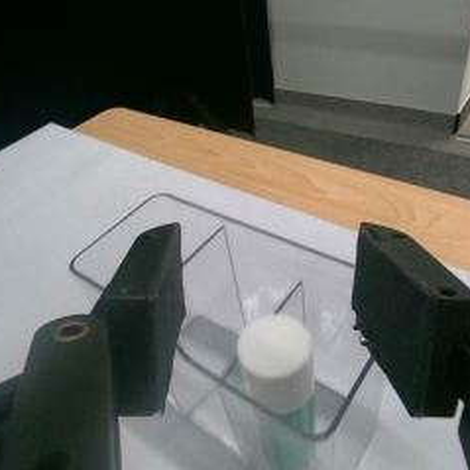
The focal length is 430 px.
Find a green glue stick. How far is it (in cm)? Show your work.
Pixel: (274, 341)
Opposite edges: (249, 395), (314, 390)
Size in pixels = sqrt((314 - 249)**2 + (395 - 390)**2) = 65 px
Actual size ~ 2.2 cm
Depth = focal length * actual size / size in pixels = 430 * 2.2 / 65 = 14.6 cm
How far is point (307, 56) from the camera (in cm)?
171.2
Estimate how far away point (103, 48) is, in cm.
117.8
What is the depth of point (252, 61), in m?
1.798
